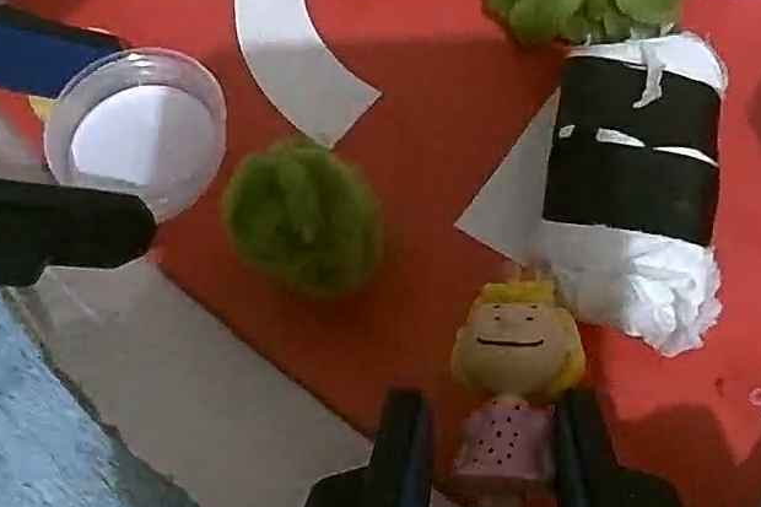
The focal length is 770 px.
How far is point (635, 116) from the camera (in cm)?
14.2
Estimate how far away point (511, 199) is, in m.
0.162
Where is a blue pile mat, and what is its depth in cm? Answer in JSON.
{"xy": [26, 457], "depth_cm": 16.0}
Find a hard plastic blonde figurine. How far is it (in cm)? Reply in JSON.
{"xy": [512, 383], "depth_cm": 11.9}
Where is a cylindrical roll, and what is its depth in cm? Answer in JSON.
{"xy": [635, 187], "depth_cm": 13.7}
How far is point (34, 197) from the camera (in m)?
0.117
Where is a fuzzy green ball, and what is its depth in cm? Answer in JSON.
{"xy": [302, 217], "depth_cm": 13.7}
